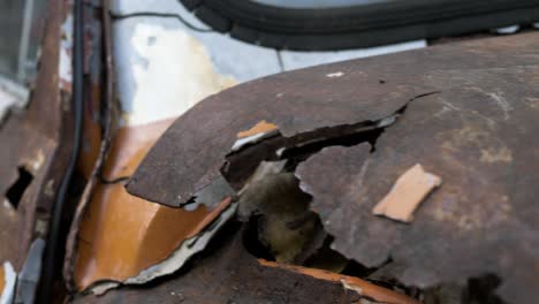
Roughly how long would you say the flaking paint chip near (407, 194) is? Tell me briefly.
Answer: Approximately 43 mm.
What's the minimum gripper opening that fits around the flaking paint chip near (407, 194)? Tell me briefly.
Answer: The flaking paint chip near (407, 194): about 21 mm.
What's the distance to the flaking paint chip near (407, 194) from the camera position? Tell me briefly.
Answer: 555 mm, roughly.
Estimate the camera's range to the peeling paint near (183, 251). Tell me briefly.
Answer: The camera is 690 mm from the peeling paint near (183, 251).
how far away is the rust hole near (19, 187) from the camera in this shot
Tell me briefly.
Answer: The rust hole near (19, 187) sits about 901 mm away.
